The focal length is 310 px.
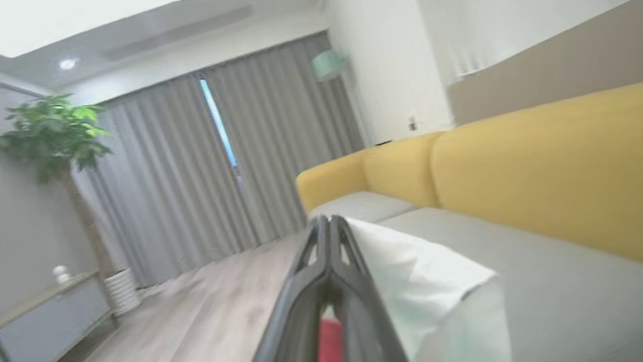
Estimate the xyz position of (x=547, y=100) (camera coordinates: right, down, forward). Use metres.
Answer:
(0.831, -0.297, 1.111)

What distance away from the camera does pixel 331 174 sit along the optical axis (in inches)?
107.12

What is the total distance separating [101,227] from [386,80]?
310.2 cm

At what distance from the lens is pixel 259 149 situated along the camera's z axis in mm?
3523

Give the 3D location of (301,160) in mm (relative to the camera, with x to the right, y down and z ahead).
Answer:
(-224, -231, 3583)

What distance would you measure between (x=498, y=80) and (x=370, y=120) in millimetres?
1881

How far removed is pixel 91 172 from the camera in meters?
3.30

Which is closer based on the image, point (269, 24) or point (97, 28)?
point (97, 28)

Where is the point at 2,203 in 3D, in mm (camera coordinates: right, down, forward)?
(-2303, 162, 2149)

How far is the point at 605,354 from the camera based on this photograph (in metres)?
0.45

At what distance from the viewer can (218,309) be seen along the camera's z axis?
2042mm

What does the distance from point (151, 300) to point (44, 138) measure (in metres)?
1.61

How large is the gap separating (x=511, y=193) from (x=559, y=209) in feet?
0.60

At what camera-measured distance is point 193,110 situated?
3.43 m

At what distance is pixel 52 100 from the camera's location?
2566mm

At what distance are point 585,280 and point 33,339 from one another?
2474 millimetres

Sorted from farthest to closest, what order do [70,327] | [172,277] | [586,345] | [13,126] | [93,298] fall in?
[172,277] > [13,126] > [93,298] > [70,327] > [586,345]

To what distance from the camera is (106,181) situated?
3317mm

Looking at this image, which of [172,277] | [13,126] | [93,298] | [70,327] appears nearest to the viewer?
[70,327]

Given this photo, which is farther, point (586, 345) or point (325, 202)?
point (325, 202)

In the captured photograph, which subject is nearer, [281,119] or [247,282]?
[247,282]

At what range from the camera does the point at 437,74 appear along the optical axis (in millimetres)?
1731

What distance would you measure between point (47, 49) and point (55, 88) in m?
0.77
